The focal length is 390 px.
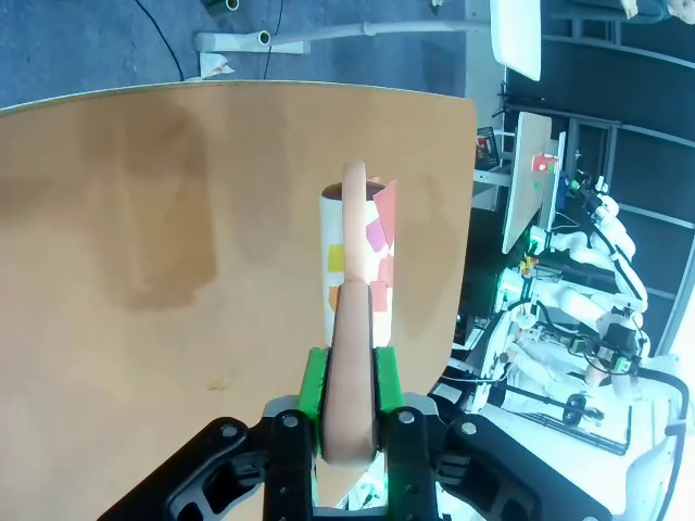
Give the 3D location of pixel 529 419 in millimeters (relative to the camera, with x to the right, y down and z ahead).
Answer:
(1787, 1495, 3362)

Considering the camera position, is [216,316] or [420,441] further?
[216,316]

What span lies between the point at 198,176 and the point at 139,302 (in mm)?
89

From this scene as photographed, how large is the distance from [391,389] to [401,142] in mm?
385

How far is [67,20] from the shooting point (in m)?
0.62

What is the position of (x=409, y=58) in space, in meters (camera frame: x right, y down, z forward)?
(0.365, -1.200, 2.029)

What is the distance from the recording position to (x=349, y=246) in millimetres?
188

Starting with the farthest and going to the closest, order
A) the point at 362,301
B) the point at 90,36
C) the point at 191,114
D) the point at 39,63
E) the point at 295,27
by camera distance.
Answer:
1. the point at 295,27
2. the point at 90,36
3. the point at 39,63
4. the point at 191,114
5. the point at 362,301

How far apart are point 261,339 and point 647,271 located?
15.679 feet

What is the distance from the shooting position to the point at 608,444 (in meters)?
2.86

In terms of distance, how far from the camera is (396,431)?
0.334 ft

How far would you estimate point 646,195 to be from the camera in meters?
3.33

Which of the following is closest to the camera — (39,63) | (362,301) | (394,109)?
(362,301)

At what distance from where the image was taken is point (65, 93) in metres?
0.69

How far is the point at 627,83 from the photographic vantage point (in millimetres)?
3036

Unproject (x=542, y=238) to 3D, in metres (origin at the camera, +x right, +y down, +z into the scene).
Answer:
(1.240, -0.179, 2.279)

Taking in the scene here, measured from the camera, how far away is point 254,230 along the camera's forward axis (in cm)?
29.4

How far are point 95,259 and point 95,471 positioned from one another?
147 mm

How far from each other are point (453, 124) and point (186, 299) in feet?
1.65

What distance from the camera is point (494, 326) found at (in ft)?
5.92

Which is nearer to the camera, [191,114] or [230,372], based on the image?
[191,114]

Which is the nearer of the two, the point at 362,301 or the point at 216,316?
the point at 362,301

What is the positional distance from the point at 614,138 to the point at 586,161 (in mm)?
428
